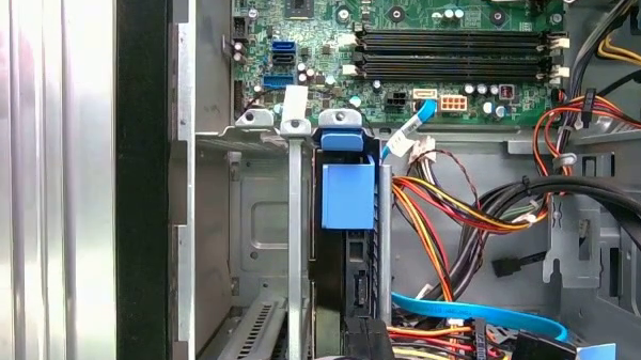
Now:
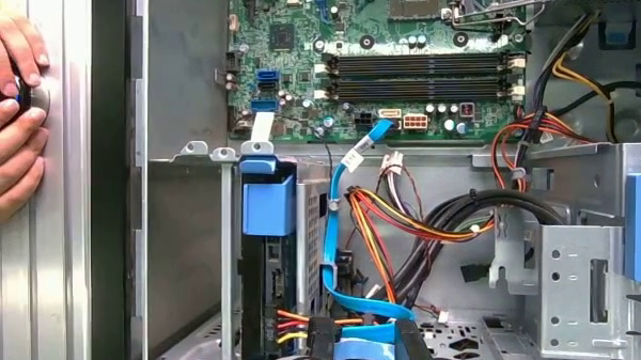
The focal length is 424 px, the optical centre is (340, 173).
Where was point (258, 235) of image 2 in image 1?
[337, 229]
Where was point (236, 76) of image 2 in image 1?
[245, 46]
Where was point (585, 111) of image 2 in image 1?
[618, 97]
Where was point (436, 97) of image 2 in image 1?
[473, 78]
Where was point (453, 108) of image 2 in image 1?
[493, 89]
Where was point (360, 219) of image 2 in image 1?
[410, 210]
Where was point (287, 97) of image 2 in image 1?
[309, 72]
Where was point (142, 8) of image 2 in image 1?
out of view
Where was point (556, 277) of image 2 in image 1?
out of view
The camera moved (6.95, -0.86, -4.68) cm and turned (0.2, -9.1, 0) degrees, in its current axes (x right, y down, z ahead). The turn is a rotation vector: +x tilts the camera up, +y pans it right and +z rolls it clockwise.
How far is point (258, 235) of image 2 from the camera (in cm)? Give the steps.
Same point in image 1: (337, 229)
Lens distortion: small
With the camera's turn undone = (337, 229) rotated by (-0.2, 9.1, 0) degrees = (405, 231)
Shift in x = 405 - 258 = 147 px
Pixels from centre = 405 - 340 = 65 px
Depth = (focal length · move right - pixels from centre · move ahead) / shift = (424 · 6.95 - 65 · (-4.68)) / 147 = (2946.8 - (-304.2)) / 147 = 3251 / 147 = 22.1 cm
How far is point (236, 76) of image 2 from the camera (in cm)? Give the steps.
Same point in image 1: (245, 46)
Lens distortion: small
With the camera's turn undone = (245, 46) rotated by (-0.2, 9.1, 0) degrees = (314, 50)
Shift in x = 314 - 236 = 78 px
Pixels from centre = 314 - 340 = -26 px
Depth = (focal length · move right - pixels from centre · move ahead) / shift = (424 · 6.95 - (-26) · (-4.68)) / 78 = (2946.8 - 121.68) / 78 = 2825.12 / 78 = 36.2 cm
